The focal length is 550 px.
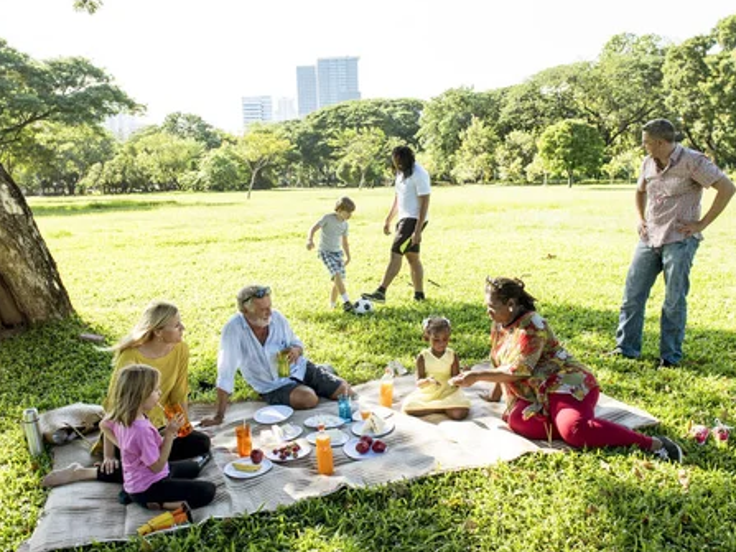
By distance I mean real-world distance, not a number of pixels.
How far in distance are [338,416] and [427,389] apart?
0.77 meters

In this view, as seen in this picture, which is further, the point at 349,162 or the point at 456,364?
the point at 349,162

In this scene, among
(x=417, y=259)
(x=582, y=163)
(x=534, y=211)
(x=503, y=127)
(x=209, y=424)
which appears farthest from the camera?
(x=503, y=127)

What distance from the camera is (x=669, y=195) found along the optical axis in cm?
491

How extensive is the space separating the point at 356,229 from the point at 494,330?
41.8ft

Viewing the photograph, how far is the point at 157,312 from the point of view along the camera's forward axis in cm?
394

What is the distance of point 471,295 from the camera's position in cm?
841

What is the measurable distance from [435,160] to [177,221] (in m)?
40.0

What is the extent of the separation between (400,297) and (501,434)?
169 inches

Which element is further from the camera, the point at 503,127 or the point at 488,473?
the point at 503,127

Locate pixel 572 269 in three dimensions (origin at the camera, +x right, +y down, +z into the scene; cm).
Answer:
(382, -12, 1000)

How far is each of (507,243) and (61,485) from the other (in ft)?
36.9

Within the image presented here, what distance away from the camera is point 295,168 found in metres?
74.7

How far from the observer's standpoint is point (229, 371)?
14.8 feet

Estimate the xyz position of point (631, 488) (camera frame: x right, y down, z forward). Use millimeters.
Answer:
(1653, 1330, 3350)

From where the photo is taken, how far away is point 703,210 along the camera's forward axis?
16.9m

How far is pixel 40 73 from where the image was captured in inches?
1141

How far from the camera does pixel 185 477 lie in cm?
370

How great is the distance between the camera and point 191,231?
17.7 metres

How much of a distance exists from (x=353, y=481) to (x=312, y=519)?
1.35ft

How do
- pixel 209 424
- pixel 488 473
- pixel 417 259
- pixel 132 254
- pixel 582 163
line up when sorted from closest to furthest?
pixel 488 473 → pixel 209 424 → pixel 417 259 → pixel 132 254 → pixel 582 163

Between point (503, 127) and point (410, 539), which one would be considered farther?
point (503, 127)

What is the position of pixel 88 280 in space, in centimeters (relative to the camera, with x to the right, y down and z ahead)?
(-525, 9, 1057)
